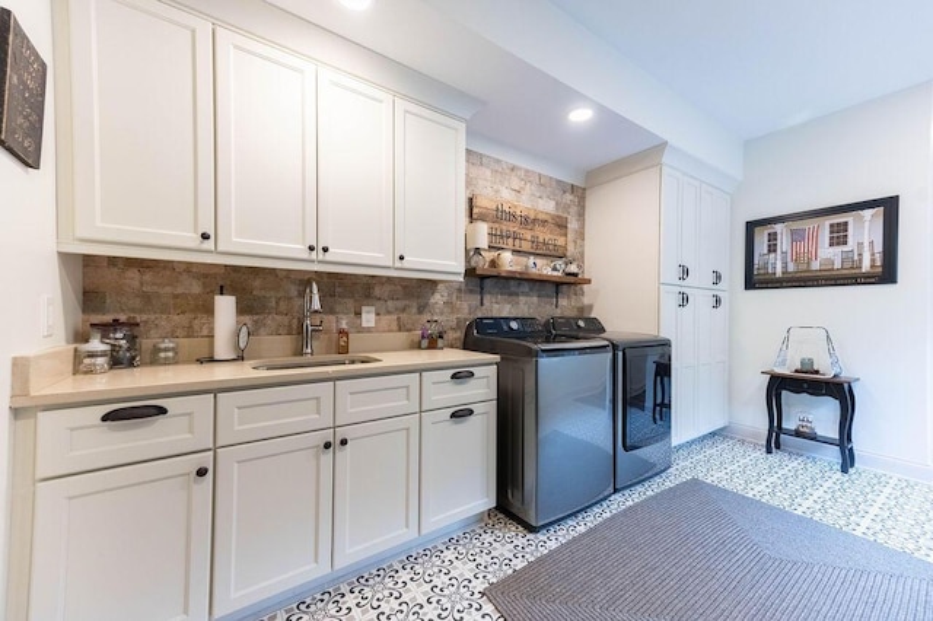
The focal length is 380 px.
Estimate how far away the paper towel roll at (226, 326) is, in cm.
171.1
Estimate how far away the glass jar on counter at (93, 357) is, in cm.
135.7
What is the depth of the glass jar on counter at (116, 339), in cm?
151.7
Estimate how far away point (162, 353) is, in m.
1.635
